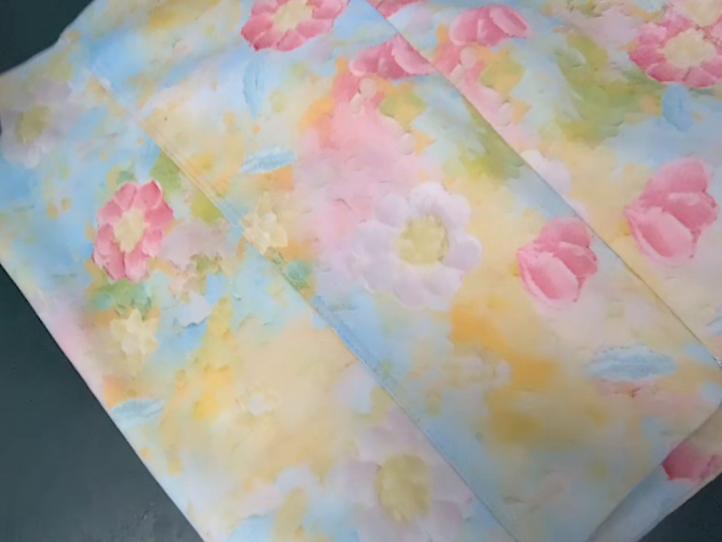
The photo places pixel column 212, row 165 at a depth of ten inches.
The photo places pixel column 307, row 461 at a depth of eight inches.
The photo places pixel column 615, row 383 at a depth of eight inches.
The photo places pixel column 175, row 18 at a depth of eleven inches.
The photo places pixel column 2, row 46 at a depth of thirteen inches.
The photo places pixel column 716, row 521 at a depth of eight inches.
The distance between the lens and pixel column 16, row 200 is eleven inches.
